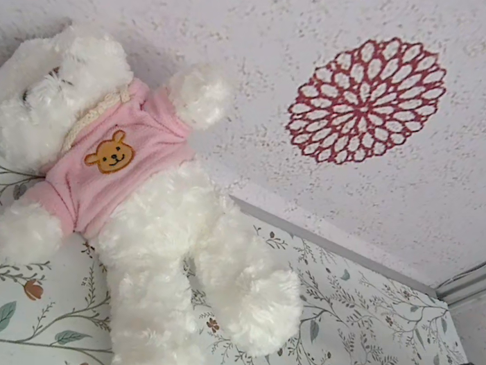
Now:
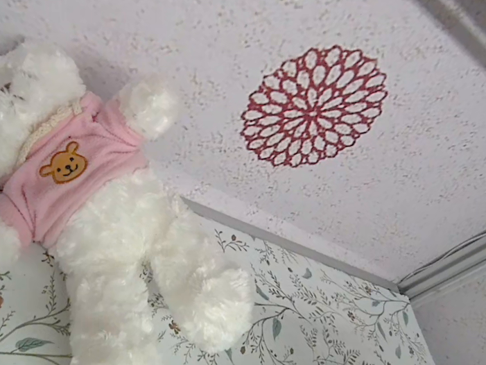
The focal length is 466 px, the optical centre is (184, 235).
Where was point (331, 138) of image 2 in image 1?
[380, 135]
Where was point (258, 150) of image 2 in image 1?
[302, 145]
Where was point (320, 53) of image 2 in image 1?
[378, 45]
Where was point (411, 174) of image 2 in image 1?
[461, 176]
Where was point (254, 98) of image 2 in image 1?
[303, 91]
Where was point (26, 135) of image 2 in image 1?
[73, 122]
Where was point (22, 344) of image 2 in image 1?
[61, 337]
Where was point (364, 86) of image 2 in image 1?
[421, 82]
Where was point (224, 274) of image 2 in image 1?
[273, 275]
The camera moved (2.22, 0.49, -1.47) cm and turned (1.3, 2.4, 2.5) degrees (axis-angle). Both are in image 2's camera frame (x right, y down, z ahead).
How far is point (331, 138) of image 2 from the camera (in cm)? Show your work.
In image 1: (380, 135)
Lens distortion: small, but non-square pixels can throw off triangulation
Estimated depth ≈ 57.1 cm
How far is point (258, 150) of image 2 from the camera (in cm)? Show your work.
In image 1: (302, 145)
Lens distortion: small, but non-square pixels can throw off triangulation
Estimated depth ≈ 57.3 cm
